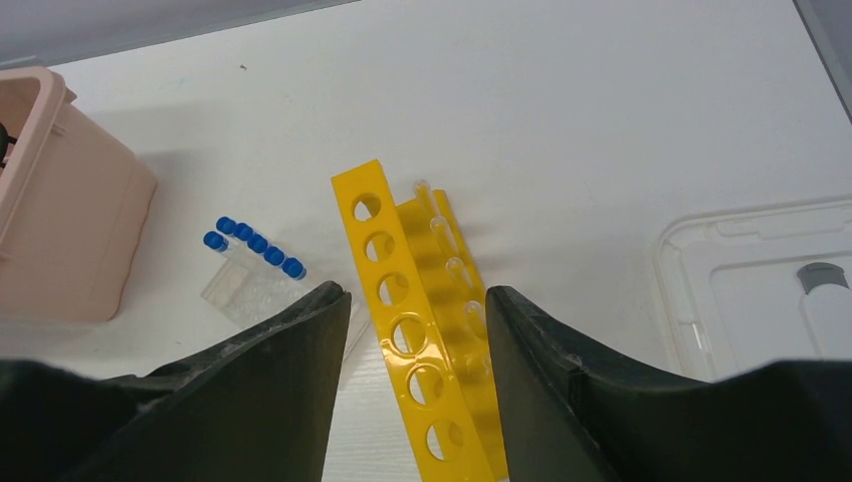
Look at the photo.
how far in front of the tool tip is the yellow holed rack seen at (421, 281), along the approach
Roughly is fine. 8 centimetres
